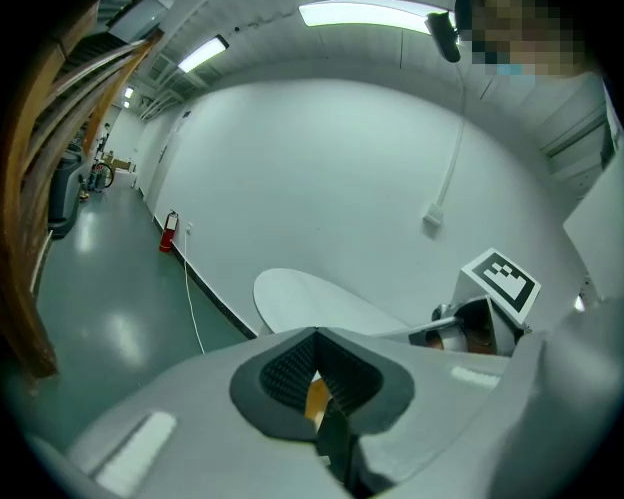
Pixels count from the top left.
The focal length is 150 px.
Q: Am I right that pixel <318, 279> is closer to the camera than pixel <375, 365>, or not? Reply YES or NO.
A: NO.
Q: I'm checking: pixel <187, 200> further than 190 cm from the camera? Reply YES or NO.
A: NO.
Q: Can you tell how far pixel <399, 229> is from the camera?
A: ~70.5 cm.
Q: Pixel <399, 229> to pixel <412, 130>, how far?
A: ~63.0 cm.
Q: Looking at this photo, what's the depth of pixel <232, 159>?
A: ~107.3 cm.
Q: From the camera, how far is pixel <412, 130>?
A: ~66.4 cm.
Q: what's the real distance pixel <187, 200> to pixel <375, 365>
A: ~187.3 cm.
Q: What depth would a depth sensor at the camera report for pixel <252, 268>?
A: ~97.8 cm.
